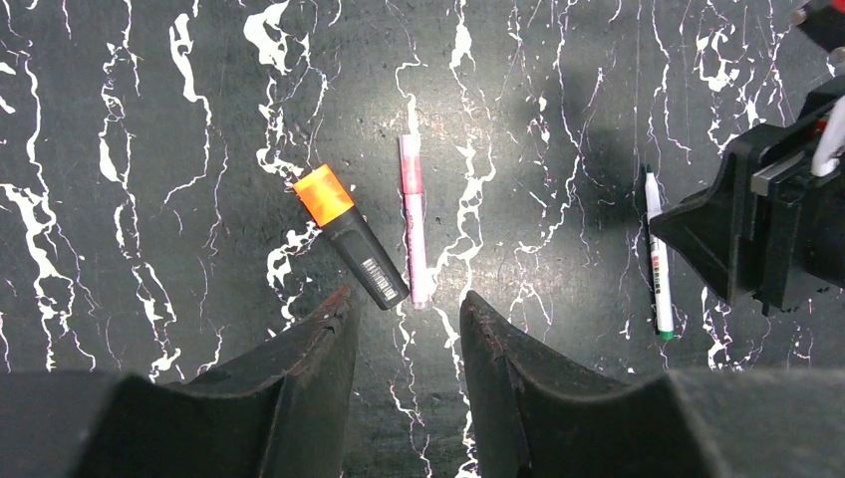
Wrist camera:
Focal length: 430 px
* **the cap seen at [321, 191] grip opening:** 2.6 centimeters.
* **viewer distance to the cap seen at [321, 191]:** 27.5 centimeters.
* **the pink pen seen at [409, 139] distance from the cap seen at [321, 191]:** 6.6 centimeters.
